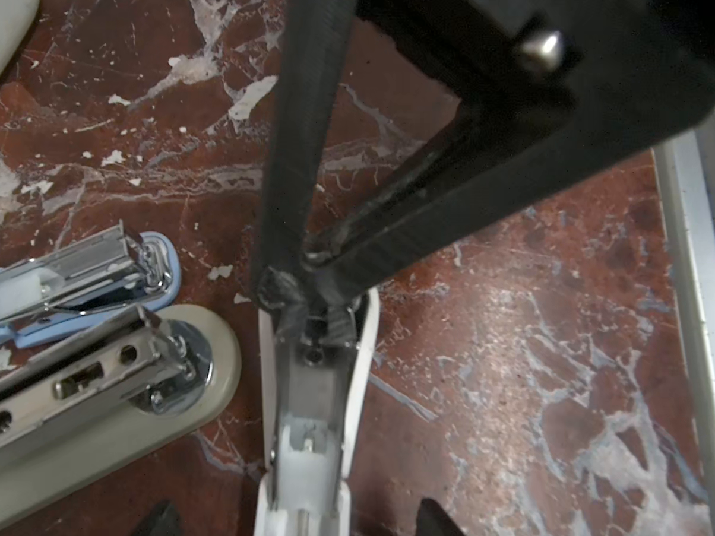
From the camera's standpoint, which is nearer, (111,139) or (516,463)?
(516,463)

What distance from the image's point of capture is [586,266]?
5.72 inches

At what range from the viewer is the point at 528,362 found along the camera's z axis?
0.132 metres

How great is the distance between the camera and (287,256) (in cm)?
8.1

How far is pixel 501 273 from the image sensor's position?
143 millimetres

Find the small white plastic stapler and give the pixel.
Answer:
[305, 433]

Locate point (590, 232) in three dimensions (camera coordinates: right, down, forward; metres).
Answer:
(0.077, -0.011, 0.150)

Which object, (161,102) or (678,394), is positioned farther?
(161,102)

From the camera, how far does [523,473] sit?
0.392ft

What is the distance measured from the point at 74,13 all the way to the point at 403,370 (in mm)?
216

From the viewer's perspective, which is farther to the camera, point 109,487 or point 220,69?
point 220,69

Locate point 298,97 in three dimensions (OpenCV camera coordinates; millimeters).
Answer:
(-10, -26, 66)

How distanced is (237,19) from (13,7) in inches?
3.73

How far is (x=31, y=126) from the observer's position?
0.156 m

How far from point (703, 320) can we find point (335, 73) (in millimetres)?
140

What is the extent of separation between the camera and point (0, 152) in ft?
0.491

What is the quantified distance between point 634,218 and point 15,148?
0.238m

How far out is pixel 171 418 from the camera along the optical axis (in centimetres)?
11.0
